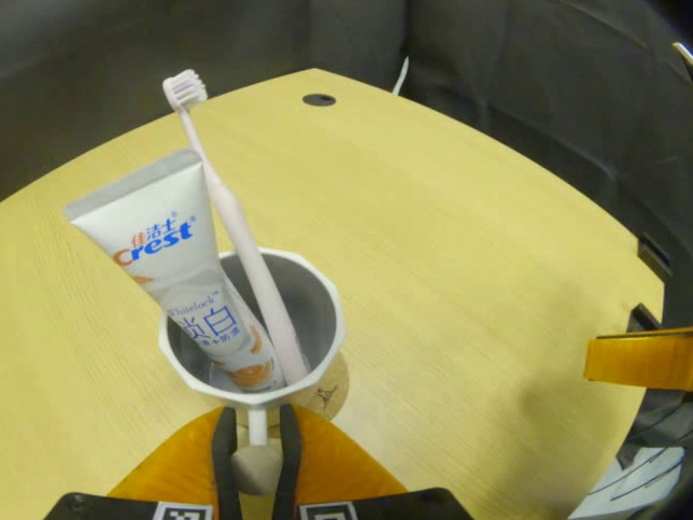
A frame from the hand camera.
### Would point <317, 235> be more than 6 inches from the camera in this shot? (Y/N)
Y

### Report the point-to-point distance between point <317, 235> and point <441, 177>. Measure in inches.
8

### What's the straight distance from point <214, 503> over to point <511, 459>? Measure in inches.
10

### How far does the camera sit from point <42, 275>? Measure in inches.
11

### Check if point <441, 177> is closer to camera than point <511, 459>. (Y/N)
N

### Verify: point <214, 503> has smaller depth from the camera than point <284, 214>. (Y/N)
Y

